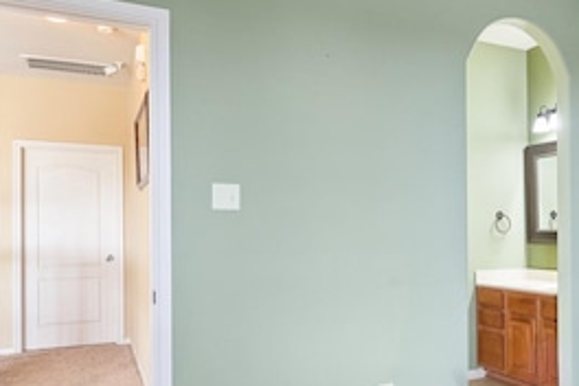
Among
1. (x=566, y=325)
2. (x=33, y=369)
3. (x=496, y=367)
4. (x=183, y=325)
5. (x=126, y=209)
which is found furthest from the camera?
(x=126, y=209)

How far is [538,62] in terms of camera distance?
4.80m

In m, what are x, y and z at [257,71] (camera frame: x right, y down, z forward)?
(-0.11, -0.54, 2.89)

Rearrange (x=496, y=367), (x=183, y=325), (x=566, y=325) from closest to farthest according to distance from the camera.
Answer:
(x=183, y=325) < (x=566, y=325) < (x=496, y=367)

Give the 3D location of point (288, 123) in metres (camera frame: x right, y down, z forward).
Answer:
(0.02, -0.31, 2.91)

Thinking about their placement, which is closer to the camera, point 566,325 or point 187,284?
point 187,284

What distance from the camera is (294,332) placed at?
113 inches

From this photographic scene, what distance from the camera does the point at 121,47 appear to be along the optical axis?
559cm

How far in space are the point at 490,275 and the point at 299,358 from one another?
2306mm

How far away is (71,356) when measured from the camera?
6.49 m

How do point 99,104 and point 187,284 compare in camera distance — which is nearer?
point 187,284

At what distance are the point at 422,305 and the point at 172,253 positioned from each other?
1.22 m

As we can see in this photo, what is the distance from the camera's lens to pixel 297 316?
287 centimetres

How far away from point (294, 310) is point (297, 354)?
0.20 meters

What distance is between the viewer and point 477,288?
454 centimetres

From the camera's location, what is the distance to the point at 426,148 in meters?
3.10

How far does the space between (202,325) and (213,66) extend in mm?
1114

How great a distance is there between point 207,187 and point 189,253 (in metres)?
0.29

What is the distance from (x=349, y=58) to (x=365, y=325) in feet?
4.29

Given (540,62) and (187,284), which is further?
(540,62)

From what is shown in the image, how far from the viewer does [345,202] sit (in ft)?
9.72

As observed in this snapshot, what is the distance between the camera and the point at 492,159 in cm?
476

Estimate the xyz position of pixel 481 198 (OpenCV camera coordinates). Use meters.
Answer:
(1.55, 0.04, 4.69)
